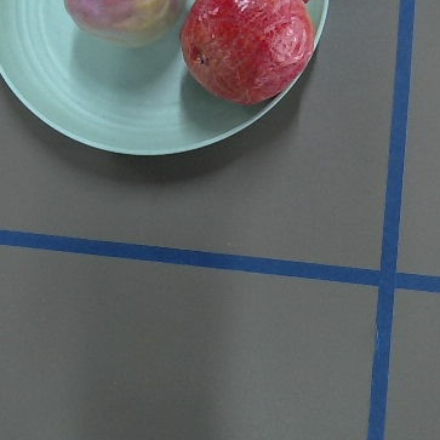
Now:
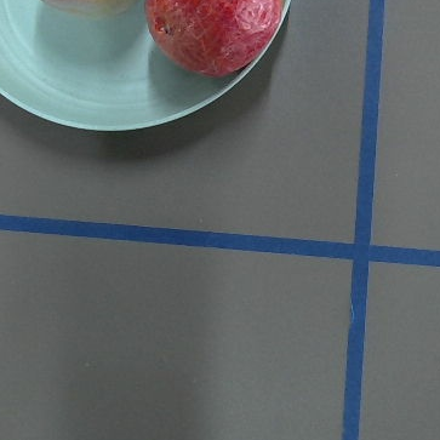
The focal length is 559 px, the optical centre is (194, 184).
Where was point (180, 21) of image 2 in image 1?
[216, 52]
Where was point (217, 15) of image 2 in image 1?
[253, 47]
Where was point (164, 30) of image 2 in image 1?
[200, 60]
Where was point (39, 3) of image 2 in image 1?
[76, 28]
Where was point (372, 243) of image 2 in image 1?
[398, 270]
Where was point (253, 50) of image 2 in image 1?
[286, 80]
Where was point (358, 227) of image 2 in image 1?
[384, 254]
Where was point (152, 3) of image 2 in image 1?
[188, 33]
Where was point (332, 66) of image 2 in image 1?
[361, 94]
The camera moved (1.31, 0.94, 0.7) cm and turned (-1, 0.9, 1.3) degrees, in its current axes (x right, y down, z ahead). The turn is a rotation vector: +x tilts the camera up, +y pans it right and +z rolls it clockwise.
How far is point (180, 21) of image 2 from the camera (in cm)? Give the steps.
Match in image 1: (216, 52)
Lens distortion: small
With the camera's turn undone = (216, 52) rotated by (1, -0.9, -1.3) degrees = (204, 41)
Disparity in x = 204 − 180 = 24 px
Pixels from centre = 204 − 194 = 10 px
Depth = (focal length × move right − pixels from centre × move ahead) / disparity = (559 × 1.31 − 10 × 0.7) / 24 = (732.29 − 7) / 24 = 725.29 / 24 = 30.2 cm
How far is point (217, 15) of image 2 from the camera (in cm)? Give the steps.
Match in image 1: (253, 47)
Lens distortion: small
With the camera's turn undone = (253, 47) rotated by (1, -0.9, -1.3) degrees = (241, 36)
Disparity in x = 241 − 217 = 24 px
Pixels from centre = 241 − 194 = 47 px
Depth = (focal length × move right − pixels from centre × move ahead) / disparity = (559 × 1.31 − 47 × 0.7) / 24 = (732.29 − 32.9) / 24 = 699.39 / 24 = 29.1 cm
